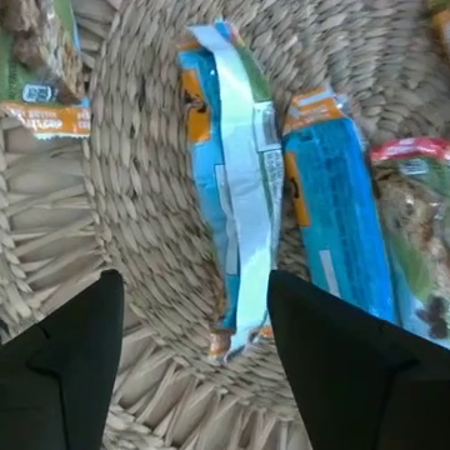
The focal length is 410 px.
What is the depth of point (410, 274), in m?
0.151
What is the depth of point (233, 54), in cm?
15.1
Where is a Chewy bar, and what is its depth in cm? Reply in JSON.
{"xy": [39, 19], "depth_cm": 14.6}
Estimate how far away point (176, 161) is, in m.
0.176
